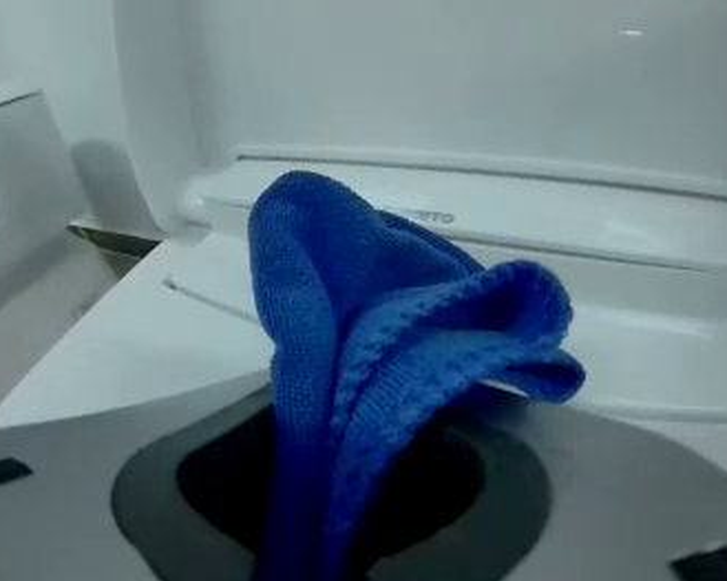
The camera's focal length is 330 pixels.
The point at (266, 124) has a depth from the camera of 0.189 meters.
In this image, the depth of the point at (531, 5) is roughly 0.103 meters.
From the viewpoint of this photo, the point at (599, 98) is 0.119 meters away.
